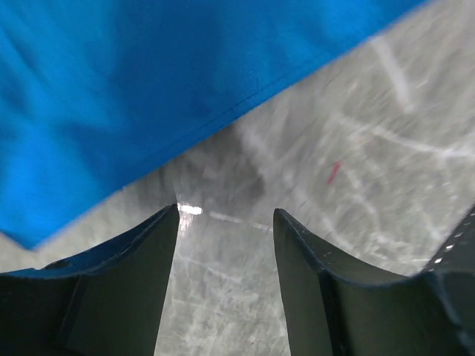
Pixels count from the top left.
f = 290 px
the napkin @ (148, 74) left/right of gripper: Left
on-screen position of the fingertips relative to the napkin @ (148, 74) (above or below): Below
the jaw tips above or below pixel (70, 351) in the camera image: Above
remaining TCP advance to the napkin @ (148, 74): 2.8 centimeters
